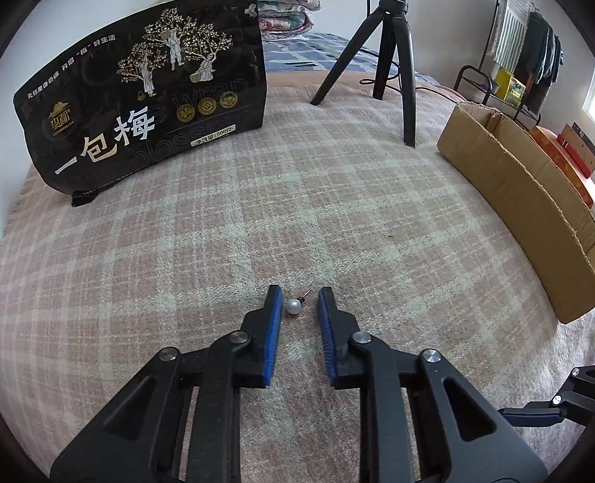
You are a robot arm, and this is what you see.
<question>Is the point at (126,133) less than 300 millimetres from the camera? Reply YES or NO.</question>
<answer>YES</answer>
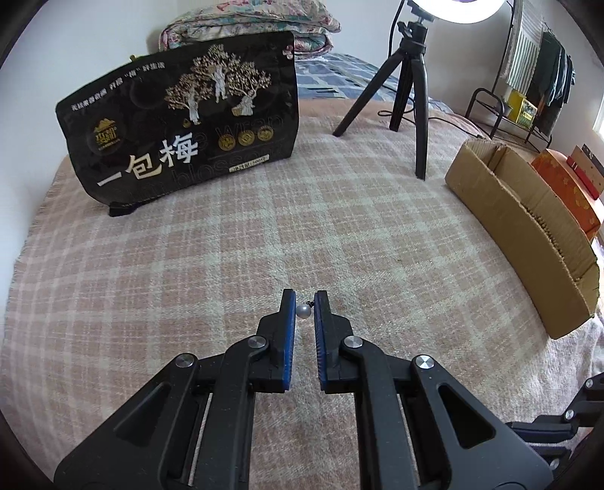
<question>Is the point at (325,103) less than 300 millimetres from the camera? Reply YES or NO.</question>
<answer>NO</answer>
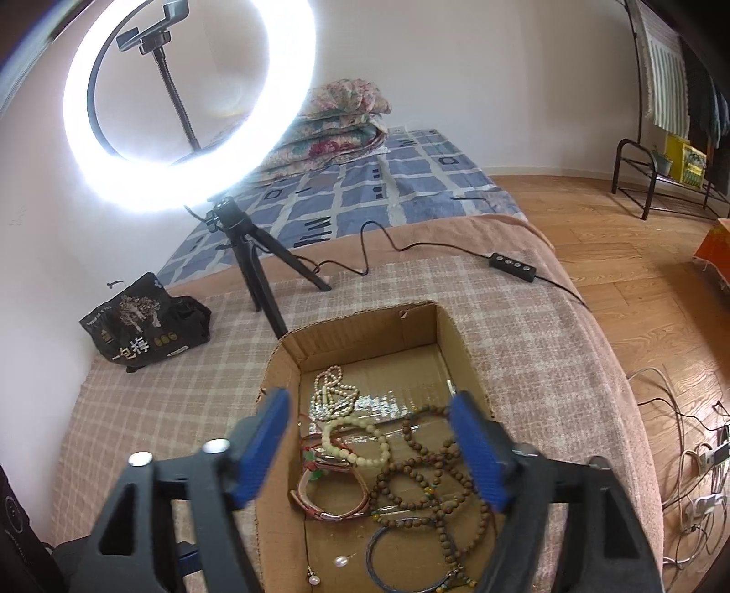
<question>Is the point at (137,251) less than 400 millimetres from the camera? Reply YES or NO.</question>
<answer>NO</answer>
